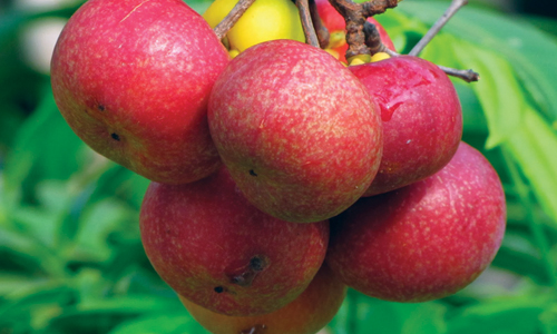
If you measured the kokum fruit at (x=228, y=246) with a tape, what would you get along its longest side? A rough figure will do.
~40 millimeters
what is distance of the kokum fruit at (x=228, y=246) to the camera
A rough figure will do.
~198 millimeters
